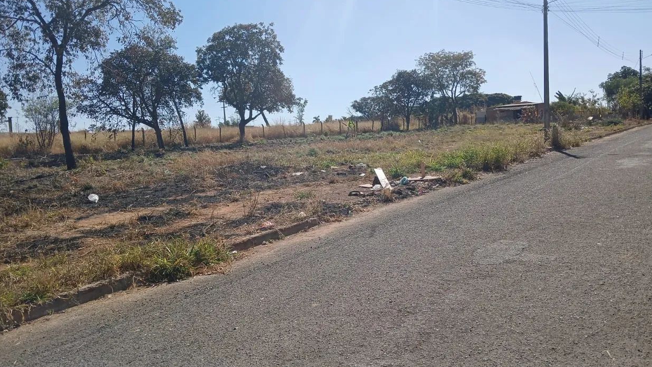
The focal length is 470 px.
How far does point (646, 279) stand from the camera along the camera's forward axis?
4.50 metres

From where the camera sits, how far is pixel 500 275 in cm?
487

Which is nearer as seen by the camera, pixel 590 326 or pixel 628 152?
pixel 590 326

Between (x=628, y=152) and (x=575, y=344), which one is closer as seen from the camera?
(x=575, y=344)

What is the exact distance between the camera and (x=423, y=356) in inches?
134

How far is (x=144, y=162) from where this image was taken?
1860 cm

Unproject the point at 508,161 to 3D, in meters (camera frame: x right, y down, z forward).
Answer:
(5.60, -0.67, 14.65)

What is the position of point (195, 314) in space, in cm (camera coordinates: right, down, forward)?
(-122, 123, 444)

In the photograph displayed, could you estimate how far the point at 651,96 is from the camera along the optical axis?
49.3m

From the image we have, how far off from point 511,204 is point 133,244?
6237 mm

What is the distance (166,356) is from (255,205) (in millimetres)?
5072

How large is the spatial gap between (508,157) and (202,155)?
12177mm

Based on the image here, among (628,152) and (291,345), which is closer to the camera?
(291,345)

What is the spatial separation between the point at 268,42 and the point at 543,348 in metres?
39.2

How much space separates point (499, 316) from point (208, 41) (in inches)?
1572

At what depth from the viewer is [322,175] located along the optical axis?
46.3ft

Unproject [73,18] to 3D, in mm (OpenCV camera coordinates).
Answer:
(-8934, -5844, 16690)

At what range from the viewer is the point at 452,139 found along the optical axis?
27.9 metres

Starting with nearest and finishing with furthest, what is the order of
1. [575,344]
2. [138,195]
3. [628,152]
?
1. [575,344]
2. [138,195]
3. [628,152]

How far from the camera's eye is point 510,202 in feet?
28.2

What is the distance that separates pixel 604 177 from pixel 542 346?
8654 millimetres

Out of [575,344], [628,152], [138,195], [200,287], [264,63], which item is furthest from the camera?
[264,63]

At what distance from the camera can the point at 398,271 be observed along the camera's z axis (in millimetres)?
5204
